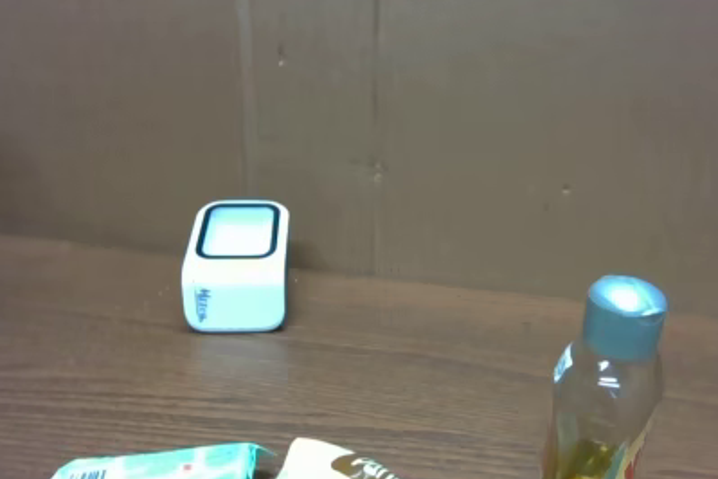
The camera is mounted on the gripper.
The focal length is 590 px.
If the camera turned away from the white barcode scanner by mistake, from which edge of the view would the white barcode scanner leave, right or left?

left

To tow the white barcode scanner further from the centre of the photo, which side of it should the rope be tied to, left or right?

left

